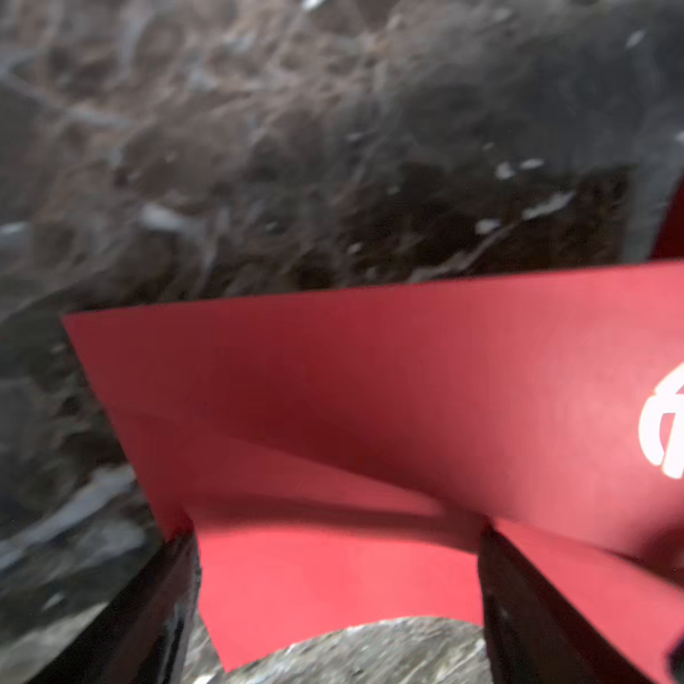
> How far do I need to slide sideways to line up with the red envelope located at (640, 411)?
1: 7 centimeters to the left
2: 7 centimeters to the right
2: 7 centimeters to the right
